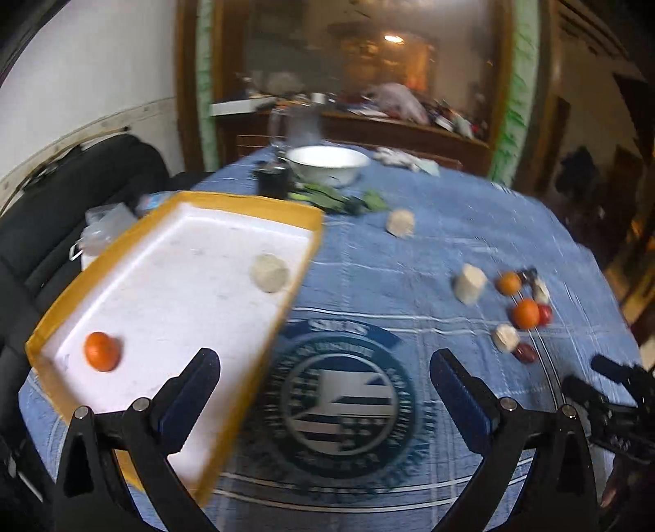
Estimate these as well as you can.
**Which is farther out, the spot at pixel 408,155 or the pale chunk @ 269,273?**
the spot at pixel 408,155

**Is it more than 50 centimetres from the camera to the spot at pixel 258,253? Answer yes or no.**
no

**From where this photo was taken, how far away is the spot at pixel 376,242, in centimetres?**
about 31.8 centimetres

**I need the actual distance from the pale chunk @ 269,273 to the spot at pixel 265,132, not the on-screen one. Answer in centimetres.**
about 95.9 centimetres

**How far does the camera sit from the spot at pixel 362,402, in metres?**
about 0.170 metres

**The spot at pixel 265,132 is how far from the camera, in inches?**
about 36.8 inches

